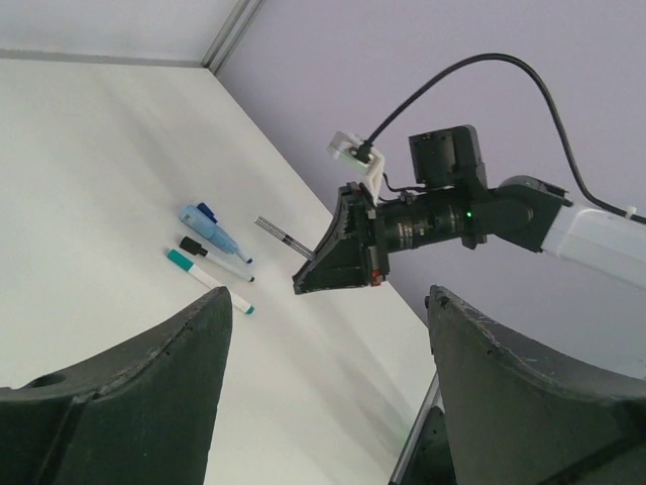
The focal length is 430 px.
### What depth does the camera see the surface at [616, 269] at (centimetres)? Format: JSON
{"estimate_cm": 39.4}

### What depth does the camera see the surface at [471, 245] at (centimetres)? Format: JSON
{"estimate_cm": 46.8}

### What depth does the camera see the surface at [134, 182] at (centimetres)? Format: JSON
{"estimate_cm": 55.2}

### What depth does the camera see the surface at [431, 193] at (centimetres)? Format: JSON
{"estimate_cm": 45.5}

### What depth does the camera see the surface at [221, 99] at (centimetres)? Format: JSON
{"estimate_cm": 80.3}

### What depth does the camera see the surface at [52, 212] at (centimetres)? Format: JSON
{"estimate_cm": 45.5}

